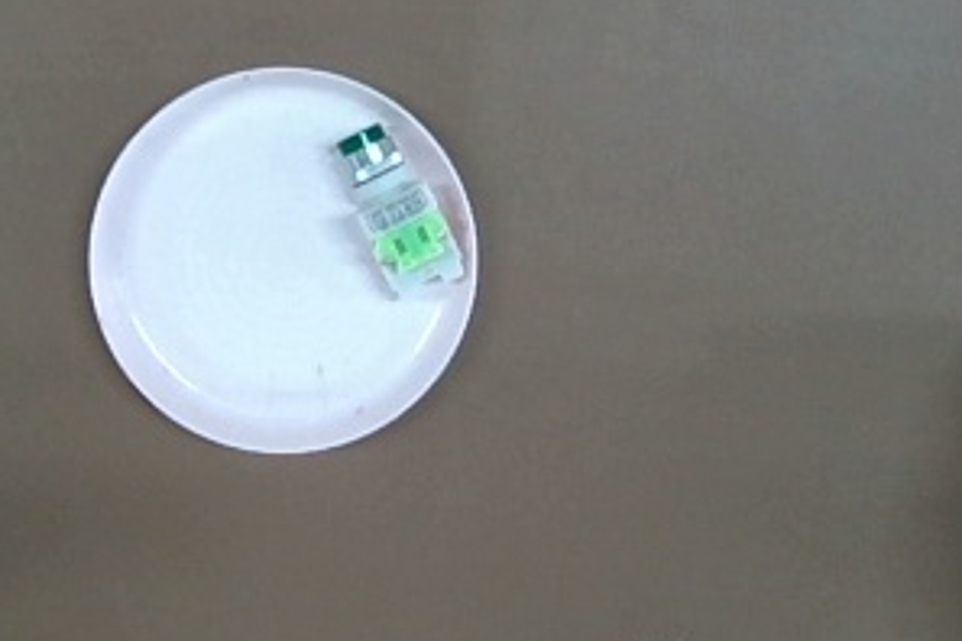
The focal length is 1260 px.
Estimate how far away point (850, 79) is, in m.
0.614
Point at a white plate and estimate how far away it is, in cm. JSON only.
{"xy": [251, 315], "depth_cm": 61.3}
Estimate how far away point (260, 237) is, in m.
0.610
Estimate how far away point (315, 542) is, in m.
0.623
